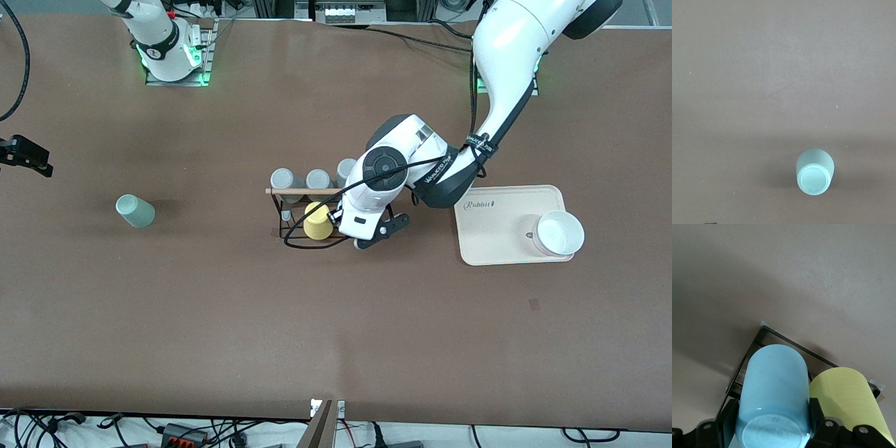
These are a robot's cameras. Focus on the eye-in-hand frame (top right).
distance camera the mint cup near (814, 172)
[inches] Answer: 18.1
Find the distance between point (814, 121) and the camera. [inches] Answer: 21.1
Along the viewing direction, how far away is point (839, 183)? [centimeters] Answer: 53.8
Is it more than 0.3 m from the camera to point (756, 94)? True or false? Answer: True
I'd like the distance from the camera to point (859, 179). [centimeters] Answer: 53.2
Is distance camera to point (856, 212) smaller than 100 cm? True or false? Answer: True
